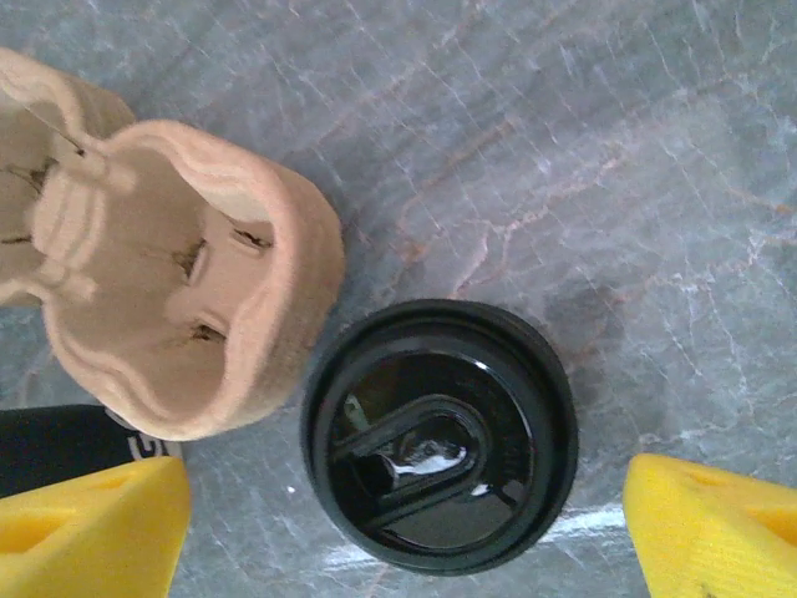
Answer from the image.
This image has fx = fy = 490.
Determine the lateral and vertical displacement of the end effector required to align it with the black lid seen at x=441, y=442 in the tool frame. Move the gripper 1 cm right and 3 cm down.
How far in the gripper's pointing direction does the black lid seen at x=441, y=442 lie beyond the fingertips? 4 cm forward.
